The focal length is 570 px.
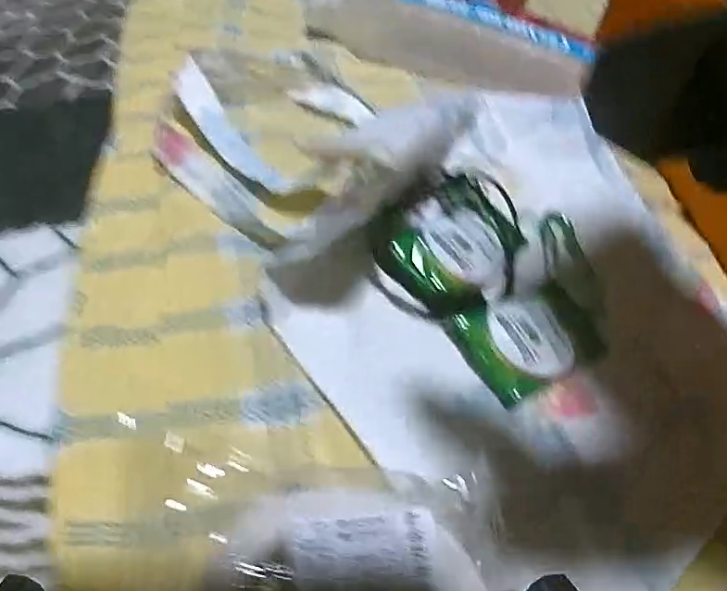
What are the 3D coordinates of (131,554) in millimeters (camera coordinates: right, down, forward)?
(-54, 59, 115)

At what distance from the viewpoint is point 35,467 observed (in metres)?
0.124

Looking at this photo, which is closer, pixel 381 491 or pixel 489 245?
pixel 381 491

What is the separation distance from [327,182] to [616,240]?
4.71 inches

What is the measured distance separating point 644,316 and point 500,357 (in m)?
0.075

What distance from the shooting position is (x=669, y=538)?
14.3 centimetres

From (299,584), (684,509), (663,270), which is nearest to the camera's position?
(299,584)

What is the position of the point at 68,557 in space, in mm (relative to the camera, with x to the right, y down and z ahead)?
(-69, 60, 111)

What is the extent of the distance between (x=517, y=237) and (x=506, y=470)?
0.301ft

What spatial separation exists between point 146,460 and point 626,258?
0.192m

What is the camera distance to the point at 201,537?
12.1 centimetres

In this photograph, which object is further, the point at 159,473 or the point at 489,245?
the point at 489,245

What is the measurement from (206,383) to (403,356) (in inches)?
2.18

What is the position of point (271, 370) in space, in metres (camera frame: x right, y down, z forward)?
(-0.025, 0.020, 0.153)

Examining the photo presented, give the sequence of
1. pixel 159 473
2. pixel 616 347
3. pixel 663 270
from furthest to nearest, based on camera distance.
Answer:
pixel 663 270 → pixel 616 347 → pixel 159 473

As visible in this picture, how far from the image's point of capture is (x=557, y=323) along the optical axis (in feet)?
0.604

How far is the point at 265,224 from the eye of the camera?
18.8cm

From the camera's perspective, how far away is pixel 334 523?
101 mm

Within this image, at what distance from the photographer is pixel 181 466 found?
5.18 inches

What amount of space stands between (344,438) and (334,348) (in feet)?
0.088

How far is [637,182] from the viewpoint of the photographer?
0.865 ft

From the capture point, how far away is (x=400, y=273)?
0.177 meters

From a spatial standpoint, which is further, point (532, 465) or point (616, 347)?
point (616, 347)
